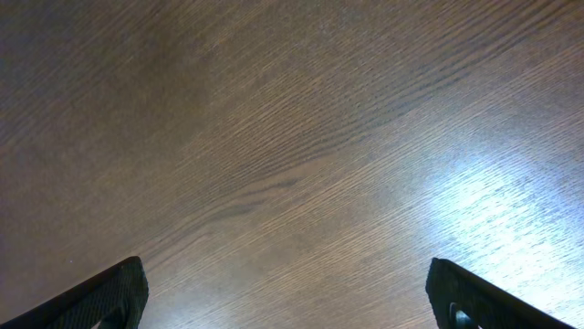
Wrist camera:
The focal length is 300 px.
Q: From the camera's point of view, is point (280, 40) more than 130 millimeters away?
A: yep
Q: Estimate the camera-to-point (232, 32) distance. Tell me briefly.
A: Roughly 246 millimeters.
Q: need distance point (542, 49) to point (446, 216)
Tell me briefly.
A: 150 millimeters or so.
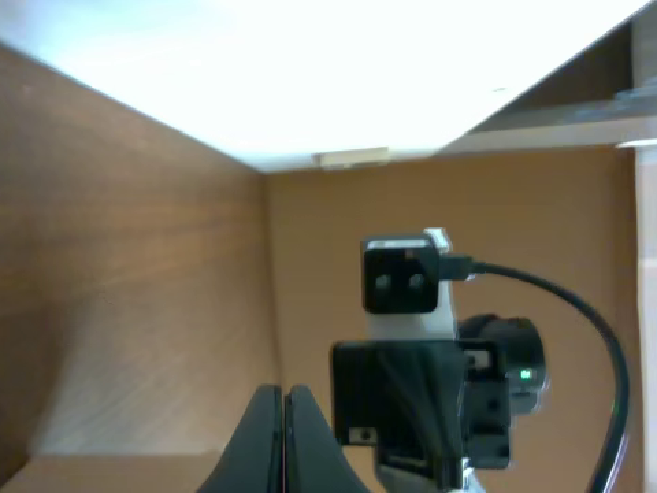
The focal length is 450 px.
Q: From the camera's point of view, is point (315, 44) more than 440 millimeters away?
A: nope
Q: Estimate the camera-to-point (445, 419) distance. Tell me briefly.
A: Roughly 201 millimeters.
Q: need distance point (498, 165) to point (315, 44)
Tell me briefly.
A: 829 millimeters or so.
